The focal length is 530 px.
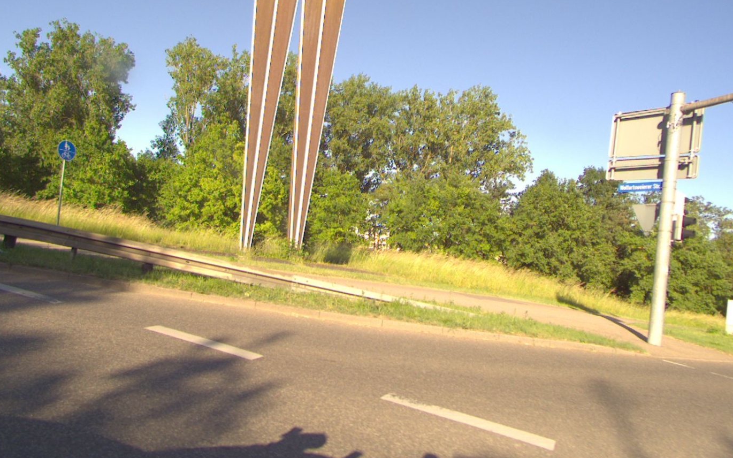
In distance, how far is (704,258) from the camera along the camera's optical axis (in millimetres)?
60688

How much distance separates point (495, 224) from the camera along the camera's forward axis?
58031mm

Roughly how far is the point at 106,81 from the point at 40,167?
497 inches

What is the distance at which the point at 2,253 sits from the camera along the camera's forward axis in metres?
8.96

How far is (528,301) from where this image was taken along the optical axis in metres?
19.1

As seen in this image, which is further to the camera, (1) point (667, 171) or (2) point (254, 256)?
(2) point (254, 256)

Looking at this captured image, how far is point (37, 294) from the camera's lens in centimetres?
720

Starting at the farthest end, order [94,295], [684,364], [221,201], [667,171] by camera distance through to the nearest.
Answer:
[221,201], [667,171], [684,364], [94,295]

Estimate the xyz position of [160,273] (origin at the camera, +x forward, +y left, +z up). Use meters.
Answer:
(10.01, 3.97, -0.82)

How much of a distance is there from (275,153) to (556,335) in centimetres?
5926

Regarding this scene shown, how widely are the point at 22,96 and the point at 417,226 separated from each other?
2034 inches

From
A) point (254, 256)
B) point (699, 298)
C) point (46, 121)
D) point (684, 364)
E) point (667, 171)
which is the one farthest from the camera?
point (46, 121)

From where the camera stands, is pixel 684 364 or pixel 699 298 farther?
pixel 699 298

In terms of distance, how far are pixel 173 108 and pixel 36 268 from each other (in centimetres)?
7355

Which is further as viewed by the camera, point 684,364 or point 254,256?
point 254,256

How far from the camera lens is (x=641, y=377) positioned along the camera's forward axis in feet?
25.6

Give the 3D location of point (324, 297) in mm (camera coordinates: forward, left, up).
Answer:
(9435, 760, -1173)

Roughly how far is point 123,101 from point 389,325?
2766 inches

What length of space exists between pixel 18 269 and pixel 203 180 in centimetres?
4870

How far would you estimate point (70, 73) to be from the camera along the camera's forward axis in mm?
62505

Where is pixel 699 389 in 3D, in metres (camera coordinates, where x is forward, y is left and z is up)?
(7.62, -4.69, -2.18)

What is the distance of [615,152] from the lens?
44.8ft

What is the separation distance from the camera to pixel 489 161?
78.2 metres
